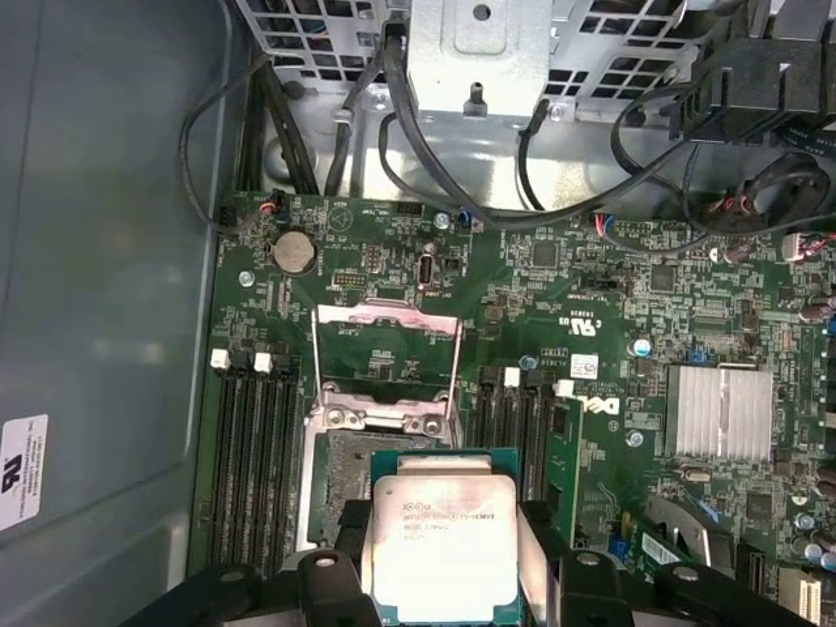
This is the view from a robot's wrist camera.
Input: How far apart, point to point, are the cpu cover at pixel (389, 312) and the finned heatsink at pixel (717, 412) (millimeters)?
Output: The estimated distance from the finned heatsink at pixel (717, 412) to the cpu cover at pixel (389, 312) is 159 millimeters.
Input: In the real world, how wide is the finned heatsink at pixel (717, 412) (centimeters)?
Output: For the finned heatsink at pixel (717, 412), the width is 4.7 centimeters.
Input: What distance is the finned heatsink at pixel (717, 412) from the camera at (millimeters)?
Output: The finned heatsink at pixel (717, 412) is at a depth of 237 millimeters.
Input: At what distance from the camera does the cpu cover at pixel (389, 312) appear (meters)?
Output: The cpu cover at pixel (389, 312) lies at roughly 0.248 meters from the camera.
